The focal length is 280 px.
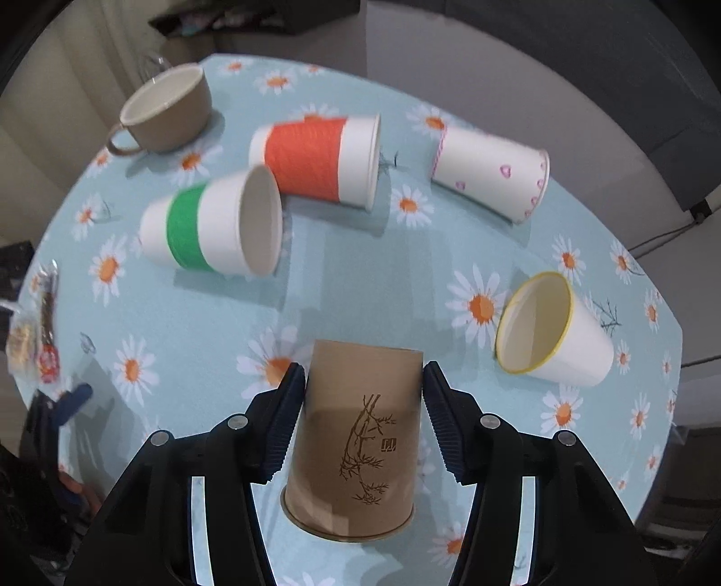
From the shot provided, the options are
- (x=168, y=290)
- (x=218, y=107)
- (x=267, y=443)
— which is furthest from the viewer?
(x=218, y=107)

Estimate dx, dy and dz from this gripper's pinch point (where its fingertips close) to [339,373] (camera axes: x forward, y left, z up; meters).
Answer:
(-0.018, 0.009, 0.006)

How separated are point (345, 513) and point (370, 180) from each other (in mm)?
192

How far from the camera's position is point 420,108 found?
0.879 feet

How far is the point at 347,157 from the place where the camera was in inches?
6.61

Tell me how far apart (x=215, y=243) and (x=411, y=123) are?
243mm

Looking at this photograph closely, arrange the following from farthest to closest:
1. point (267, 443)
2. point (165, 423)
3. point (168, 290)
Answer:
point (168, 290), point (165, 423), point (267, 443)

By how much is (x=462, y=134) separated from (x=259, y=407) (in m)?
0.236

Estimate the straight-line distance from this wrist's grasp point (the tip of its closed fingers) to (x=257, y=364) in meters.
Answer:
0.094

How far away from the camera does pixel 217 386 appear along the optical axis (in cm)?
17.8

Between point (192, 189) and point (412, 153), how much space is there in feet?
0.665

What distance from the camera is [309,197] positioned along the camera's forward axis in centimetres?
20.9

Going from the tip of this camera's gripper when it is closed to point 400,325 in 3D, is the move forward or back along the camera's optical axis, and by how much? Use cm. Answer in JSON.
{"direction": "forward", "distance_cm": 7.3}

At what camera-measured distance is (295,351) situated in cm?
19.1

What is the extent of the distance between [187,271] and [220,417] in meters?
0.120

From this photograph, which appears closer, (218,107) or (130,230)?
(130,230)

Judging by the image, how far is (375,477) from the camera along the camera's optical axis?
98mm

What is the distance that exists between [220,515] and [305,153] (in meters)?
0.198

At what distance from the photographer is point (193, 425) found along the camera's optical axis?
0.168m

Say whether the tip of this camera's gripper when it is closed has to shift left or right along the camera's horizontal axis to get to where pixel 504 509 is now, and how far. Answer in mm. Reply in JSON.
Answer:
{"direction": "right", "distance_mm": 33}

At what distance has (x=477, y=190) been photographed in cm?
20.8

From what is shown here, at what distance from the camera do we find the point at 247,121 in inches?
9.57

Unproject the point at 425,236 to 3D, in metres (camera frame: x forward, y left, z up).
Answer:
(0.223, -0.055, 0.052)

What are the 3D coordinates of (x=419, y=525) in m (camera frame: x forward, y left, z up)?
(0.163, -0.048, -0.181)

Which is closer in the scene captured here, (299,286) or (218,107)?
(299,286)

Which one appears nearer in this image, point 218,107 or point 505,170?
point 505,170

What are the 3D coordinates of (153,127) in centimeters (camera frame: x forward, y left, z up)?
(17.5, 20.4, 17.0)
